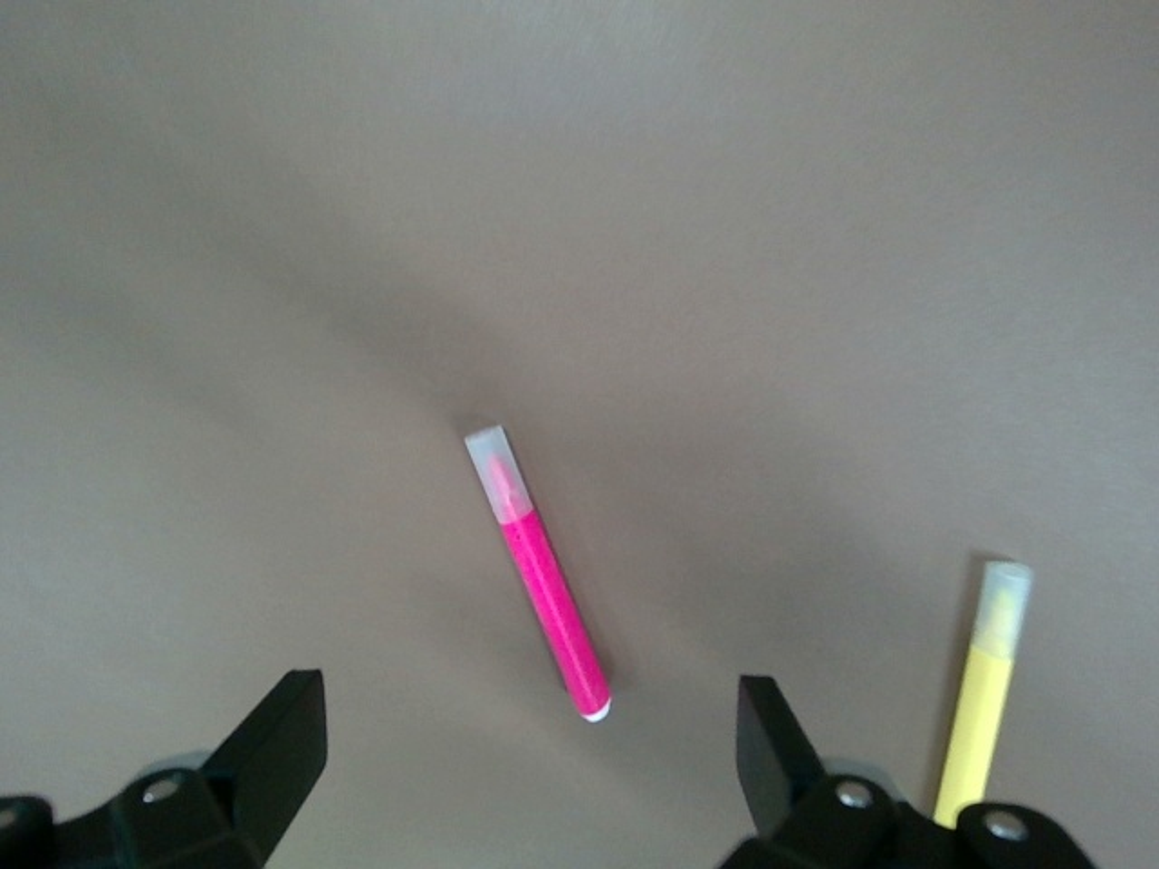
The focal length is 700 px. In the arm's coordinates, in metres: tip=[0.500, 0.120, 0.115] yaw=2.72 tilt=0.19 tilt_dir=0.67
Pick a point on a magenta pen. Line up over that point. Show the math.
Magenta pen: at (538, 574)
Going straight down, the gripper lands at: (579, 508)
Gap right in the image ≈ -0.014 m
Gap up in the image ≈ -0.022 m
Image right, in the arm's axes = (cos(yaw), sin(yaw)) = (cos(2.72), sin(2.72)) = (-0.912, 0.409)
Image up, in the arm's axes = (-sin(yaw), cos(yaw)) = (-0.409, -0.912)
Move = gap right * image right + gap up * image up = -0.014 * (-0.912, 0.409) + (-0.022) * (-0.409, -0.912) = (0.022, 0.014) m
New position = tip + move = (0.500, 0.120) + (0.022, 0.014) = (0.522, 0.134) m
Length of the move = sqrt(0.022^2 + 0.014^2) = 0.026 m
Already lined up (within 0.02 m)? 0.026 >= 0.02, so no
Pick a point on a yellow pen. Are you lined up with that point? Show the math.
Yellow pen: at (978, 706)
Going straight down, the gripper lands at: (579, 508)
Gap right in the image ≈ 0.157 m
Gap up in the image ≈ -0.077 m
Image right, in the arm's axes = (cos(yaw), sin(yaw)) = (cos(2.72), sin(2.72)) = (-0.912, 0.409)
Image up, in the arm's axes = (-sin(yaw), cos(yaw)) = (-0.409, -0.912)
Move = gap right * image right + gap up * image up = 0.157 * (-0.912, 0.409) + (-0.077) * (-0.409, -0.912) = (-0.112, 0.134) m
New position = tip + move = (0.500, 0.120) + (-0.112, 0.134) = (0.388, 0.254) m
Length of the move = sqrt((-0.112)^2 + 0.134^2) = 0.175 m
Lined up (within 0.02 m)? 0.175 >= 0.02, so no
